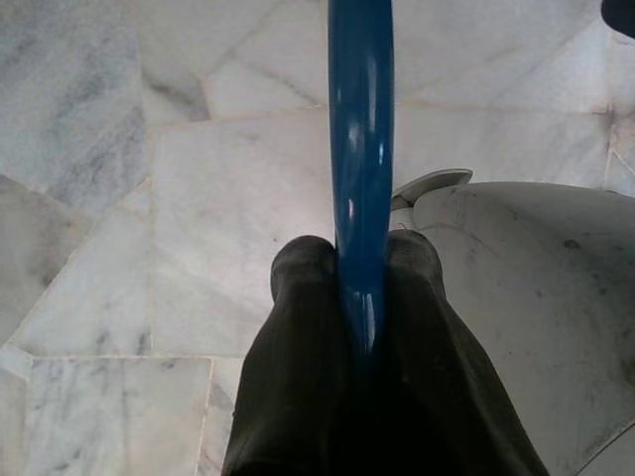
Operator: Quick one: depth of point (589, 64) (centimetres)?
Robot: 56.0 centimetres
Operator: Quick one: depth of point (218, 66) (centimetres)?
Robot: 58.0 centimetres
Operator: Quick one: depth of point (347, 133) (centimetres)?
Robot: 6.9 centimetres
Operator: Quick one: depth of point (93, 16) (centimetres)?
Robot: 58.4 centimetres
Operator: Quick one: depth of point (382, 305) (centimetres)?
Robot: 7.3 centimetres
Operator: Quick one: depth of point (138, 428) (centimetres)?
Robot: 71.6 centimetres
